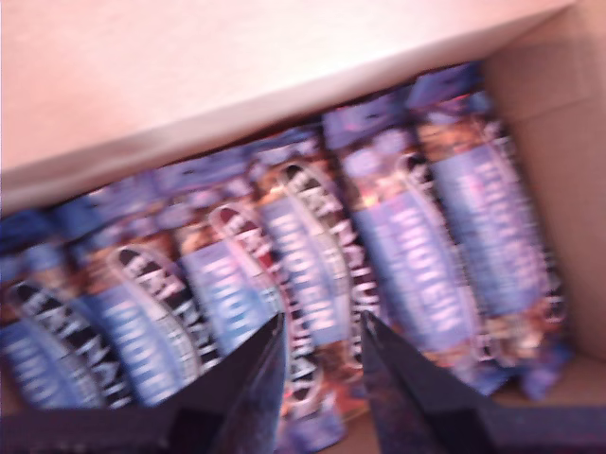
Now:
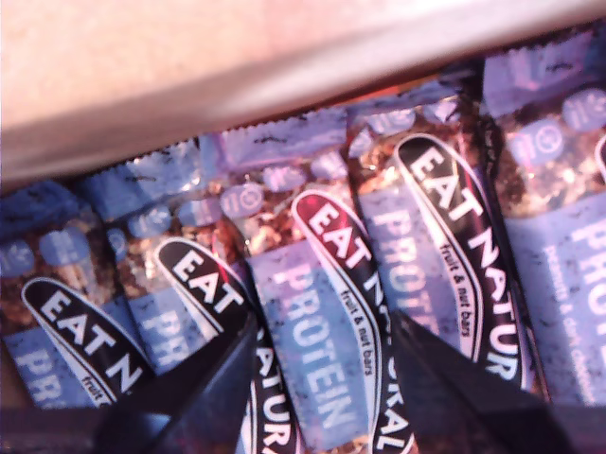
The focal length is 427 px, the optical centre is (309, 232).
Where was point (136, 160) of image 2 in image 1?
[92, 192]
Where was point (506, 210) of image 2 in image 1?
[350, 207]
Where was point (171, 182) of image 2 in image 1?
[120, 206]
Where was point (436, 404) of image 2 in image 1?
on the gripper
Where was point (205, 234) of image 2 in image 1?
[148, 242]
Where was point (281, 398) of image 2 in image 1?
[214, 360]
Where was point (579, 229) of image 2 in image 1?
[394, 215]
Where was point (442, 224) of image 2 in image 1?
[313, 220]
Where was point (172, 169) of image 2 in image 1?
[120, 197]
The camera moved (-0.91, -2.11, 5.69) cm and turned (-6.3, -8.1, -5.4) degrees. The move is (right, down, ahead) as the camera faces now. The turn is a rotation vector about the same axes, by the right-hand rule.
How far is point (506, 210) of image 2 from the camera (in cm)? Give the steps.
Same point in image 1: (350, 207)
Lens distortion: small
Without the rotation = (350, 207) rotated by (6.3, 8.1, 5.4) degrees = (418, 165)
Disparity in x = 418 - 506 = -88 px
Pixels from centre = 418 - 309 = 109 px
Depth = (focal length * move right - pixels from centre * move ahead) / disparity = (427 * (-0.91) - 109 * 5.69) / (-88) = (-388.57 - 620.21) / (-88) = -1008.78 / (-88) = 11.5 cm
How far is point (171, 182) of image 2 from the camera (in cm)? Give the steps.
Same point in image 1: (120, 206)
Lens distortion: small
Without the rotation = (120, 206) rotated by (6.3, 8.1, 5.4) degrees = (191, 146)
Disparity in y = 146 - 182 = -36 px
Pixels from centre = 146 - 232 = -86 px
Depth = (focal length * move down - pixels from centre * move ahead) / disparity = (427 * (-2.11) - (-86) * 5.69) / (-36) = (-900.97 - (-489.34)) / (-36) = -411.63 / (-36) = 11.4 cm
